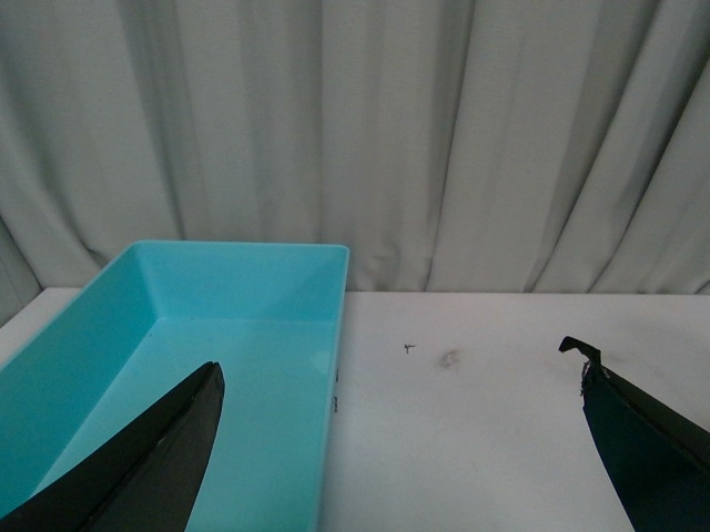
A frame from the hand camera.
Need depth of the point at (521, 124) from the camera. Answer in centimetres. 44.2
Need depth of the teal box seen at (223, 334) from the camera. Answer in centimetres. 50.9
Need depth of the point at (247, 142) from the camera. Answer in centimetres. 46.0
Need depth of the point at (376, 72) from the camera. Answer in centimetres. 41.8
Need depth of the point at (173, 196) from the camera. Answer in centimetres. 50.0
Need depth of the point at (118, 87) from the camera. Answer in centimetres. 42.1
